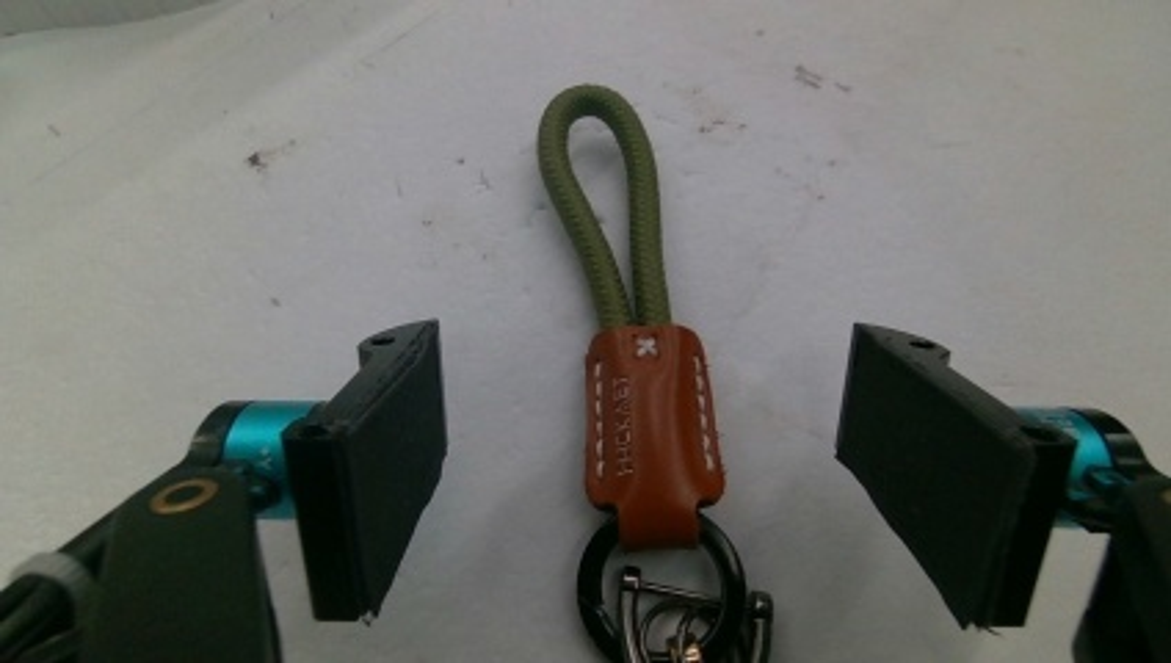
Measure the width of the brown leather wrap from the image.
Approximately 23 millimeters.
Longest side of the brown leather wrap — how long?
Approximately 39 millimeters.
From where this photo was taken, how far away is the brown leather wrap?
Approximately 103 millimeters.
